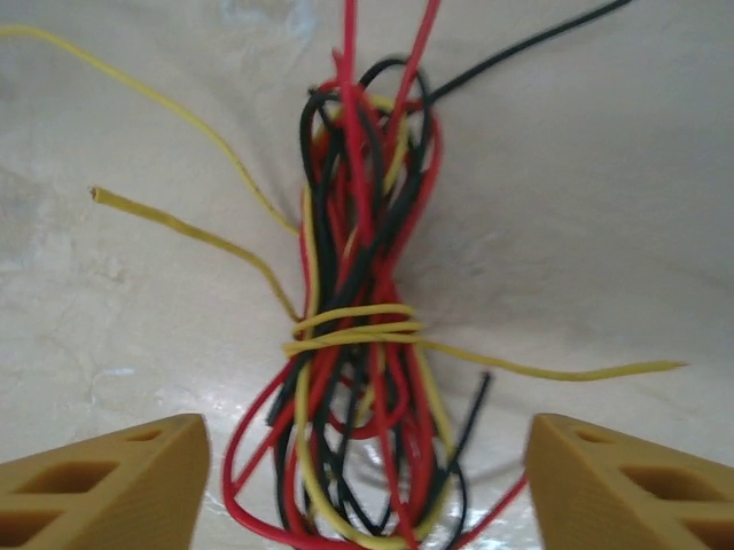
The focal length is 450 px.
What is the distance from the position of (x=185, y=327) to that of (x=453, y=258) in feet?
0.38

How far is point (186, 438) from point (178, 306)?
11.6 centimetres

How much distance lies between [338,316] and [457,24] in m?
0.12

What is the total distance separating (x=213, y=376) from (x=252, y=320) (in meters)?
0.03

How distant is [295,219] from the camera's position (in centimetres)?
18.0

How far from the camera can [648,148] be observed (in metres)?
0.16

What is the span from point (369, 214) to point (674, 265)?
0.11m

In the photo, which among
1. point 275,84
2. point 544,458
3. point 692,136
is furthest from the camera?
point 275,84

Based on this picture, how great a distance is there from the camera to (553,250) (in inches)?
6.47

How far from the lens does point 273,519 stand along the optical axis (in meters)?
0.19

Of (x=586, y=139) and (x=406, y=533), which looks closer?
(x=406, y=533)

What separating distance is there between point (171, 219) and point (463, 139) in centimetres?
12.3

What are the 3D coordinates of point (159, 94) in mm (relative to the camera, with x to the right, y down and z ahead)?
(-85, -74, 188)

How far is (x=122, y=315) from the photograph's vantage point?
195 mm

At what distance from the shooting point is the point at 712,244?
0.15 m

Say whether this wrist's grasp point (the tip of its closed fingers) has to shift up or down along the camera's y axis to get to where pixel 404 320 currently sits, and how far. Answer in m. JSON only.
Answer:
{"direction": "up", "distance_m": 0.018}

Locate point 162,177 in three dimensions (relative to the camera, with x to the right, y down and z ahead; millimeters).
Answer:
(-85, -40, 190)

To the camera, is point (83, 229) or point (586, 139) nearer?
point (586, 139)

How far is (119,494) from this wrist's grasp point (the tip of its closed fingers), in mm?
47

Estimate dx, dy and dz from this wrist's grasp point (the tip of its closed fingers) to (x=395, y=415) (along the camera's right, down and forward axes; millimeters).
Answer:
(10, 15, 60)

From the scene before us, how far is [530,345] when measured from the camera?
0.17 m

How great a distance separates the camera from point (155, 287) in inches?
7.56

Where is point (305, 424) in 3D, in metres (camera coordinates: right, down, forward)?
(-0.018, 0.046, 0.135)

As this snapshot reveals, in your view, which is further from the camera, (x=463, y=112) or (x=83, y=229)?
(x=83, y=229)

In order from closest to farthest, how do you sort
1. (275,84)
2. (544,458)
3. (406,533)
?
(544,458)
(406,533)
(275,84)

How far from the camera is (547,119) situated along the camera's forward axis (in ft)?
0.54

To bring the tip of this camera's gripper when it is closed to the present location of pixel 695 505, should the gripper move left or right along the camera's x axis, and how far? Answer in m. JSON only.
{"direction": "right", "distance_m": 0.044}
